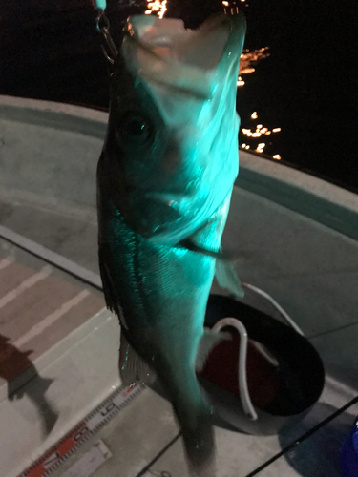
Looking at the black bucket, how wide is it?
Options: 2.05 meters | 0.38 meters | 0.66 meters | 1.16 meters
0.38 meters

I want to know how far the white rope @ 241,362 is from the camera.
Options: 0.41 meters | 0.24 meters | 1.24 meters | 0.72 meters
1.24 meters

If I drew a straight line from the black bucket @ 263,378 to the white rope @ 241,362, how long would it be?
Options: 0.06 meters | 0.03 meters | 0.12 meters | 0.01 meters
0.12 meters

